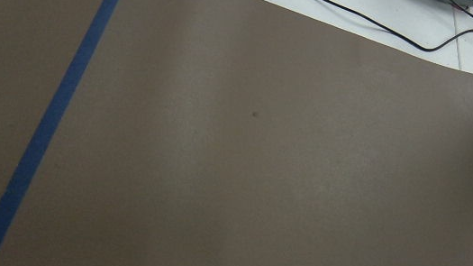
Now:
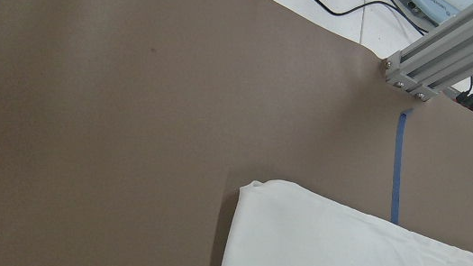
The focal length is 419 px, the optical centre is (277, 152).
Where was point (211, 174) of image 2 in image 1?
[343, 257]
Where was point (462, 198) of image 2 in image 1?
out of view
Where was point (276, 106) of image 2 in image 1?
[402, 162]
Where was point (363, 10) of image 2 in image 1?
[456, 41]
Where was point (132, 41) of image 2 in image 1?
[232, 106]
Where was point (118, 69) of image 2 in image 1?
[220, 141]
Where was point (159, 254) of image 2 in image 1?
out of view
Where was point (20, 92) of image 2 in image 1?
[116, 182]
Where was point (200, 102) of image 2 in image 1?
[316, 168]
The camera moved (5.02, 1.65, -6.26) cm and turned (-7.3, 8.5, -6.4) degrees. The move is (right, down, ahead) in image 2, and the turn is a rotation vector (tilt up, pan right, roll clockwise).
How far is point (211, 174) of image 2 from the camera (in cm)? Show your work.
Match in image 1: (343, 257)
Lens distortion: small
Without the rotation = (343, 257) rotated by (7.3, -8.5, 6.4) degrees = (271, 204)
Shift in x = 271 - 211 = 60 px
Pixels from centre = 271 - 277 = -6 px
Depth = (focal length * move right - pixels from centre * move ahead) / shift = (419 * 5.02 - (-6) * (-6.26)) / 60 = (2103.38 - 37.56) / 60 = 2065.82 / 60 = 34.4 cm
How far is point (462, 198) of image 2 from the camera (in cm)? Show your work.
Match in image 1: out of view, so can't triangulate
Estimated depth ~ 49.0 cm
